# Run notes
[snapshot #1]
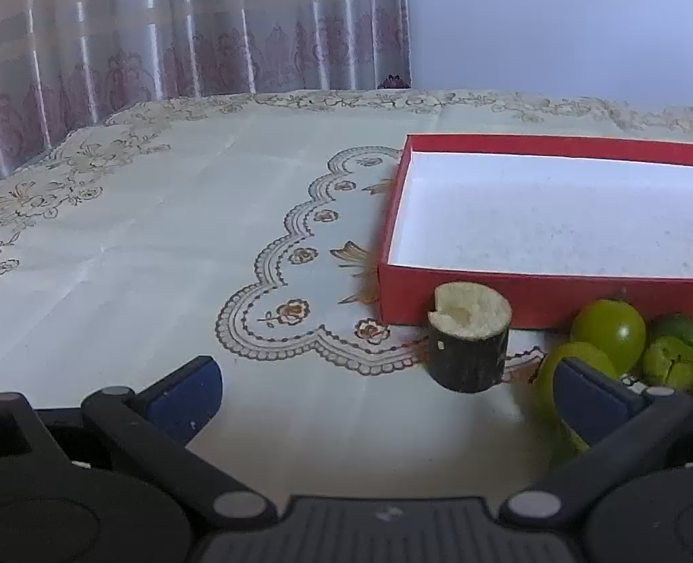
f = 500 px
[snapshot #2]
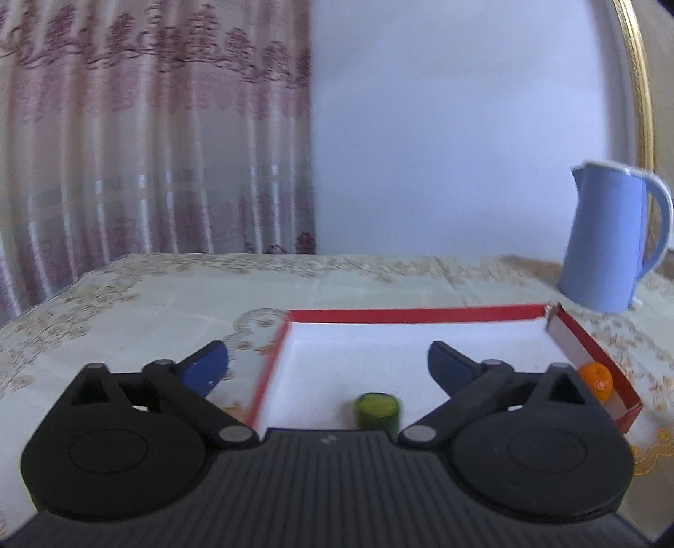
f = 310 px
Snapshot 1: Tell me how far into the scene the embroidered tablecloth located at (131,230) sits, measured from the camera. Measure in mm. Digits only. 352
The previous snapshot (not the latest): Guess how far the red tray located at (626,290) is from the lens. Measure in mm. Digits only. 202
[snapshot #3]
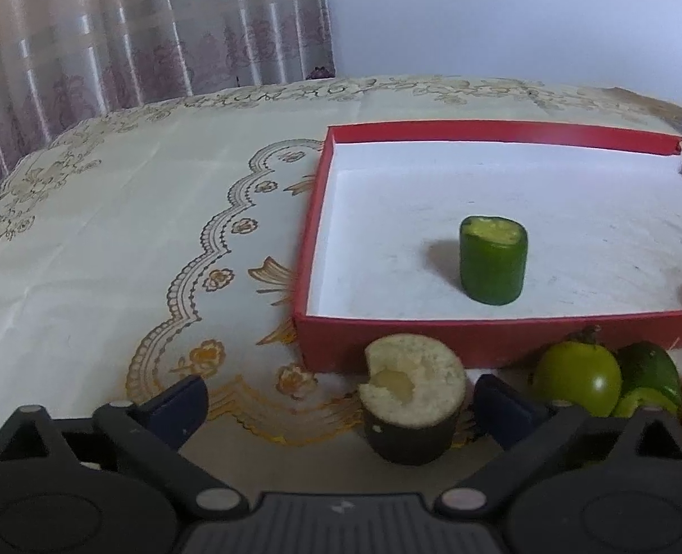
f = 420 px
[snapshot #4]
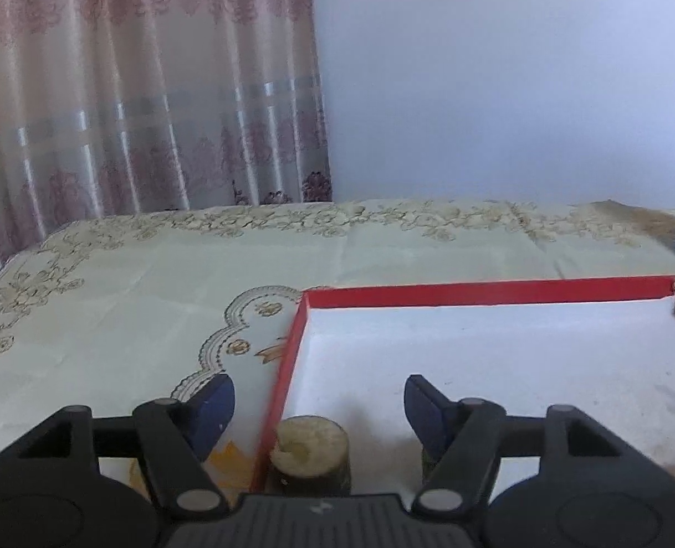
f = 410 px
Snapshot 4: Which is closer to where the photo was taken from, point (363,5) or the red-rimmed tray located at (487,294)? red-rimmed tray located at (487,294)
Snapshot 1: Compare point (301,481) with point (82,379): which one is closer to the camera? point (301,481)
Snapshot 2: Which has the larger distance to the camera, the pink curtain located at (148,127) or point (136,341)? pink curtain located at (148,127)
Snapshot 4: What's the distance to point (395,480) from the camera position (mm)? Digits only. 181
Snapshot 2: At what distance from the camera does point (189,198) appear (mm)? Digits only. 873
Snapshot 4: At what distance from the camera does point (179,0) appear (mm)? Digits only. 708
